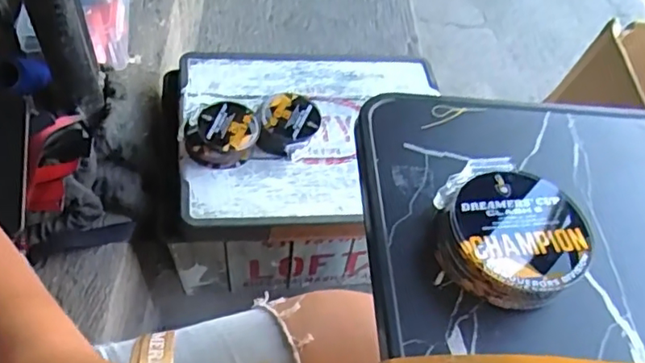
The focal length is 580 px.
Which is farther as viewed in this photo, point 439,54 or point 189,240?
point 439,54

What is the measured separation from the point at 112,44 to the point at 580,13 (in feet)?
4.39

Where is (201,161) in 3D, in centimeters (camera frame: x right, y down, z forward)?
(-14.7, -2.4, 69.5)

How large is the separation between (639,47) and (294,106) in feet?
1.92

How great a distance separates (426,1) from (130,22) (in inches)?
37.64

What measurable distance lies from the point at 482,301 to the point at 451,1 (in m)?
1.45

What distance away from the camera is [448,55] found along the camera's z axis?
1.50m

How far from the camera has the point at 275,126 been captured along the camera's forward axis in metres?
0.71

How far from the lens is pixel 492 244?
30.8 cm

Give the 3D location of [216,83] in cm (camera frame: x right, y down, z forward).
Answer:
(-14.4, -13.3, 78.3)

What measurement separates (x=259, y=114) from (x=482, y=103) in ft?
1.14

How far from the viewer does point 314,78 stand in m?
0.81

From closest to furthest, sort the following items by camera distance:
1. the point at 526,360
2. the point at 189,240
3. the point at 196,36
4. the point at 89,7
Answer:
1. the point at 526,360
2. the point at 189,240
3. the point at 89,7
4. the point at 196,36

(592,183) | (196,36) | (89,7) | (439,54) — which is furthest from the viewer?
(439,54)

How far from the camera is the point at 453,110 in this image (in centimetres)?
40.2

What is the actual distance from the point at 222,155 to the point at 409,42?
586 millimetres

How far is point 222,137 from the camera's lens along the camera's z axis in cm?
68.5

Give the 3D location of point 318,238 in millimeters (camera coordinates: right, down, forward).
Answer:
(-6, 69, 709)

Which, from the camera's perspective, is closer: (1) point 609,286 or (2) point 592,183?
(1) point 609,286

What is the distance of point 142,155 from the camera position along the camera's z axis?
2.361 feet

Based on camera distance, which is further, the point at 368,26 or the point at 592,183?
the point at 368,26

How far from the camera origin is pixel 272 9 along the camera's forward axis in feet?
3.95

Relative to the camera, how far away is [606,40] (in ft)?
3.09
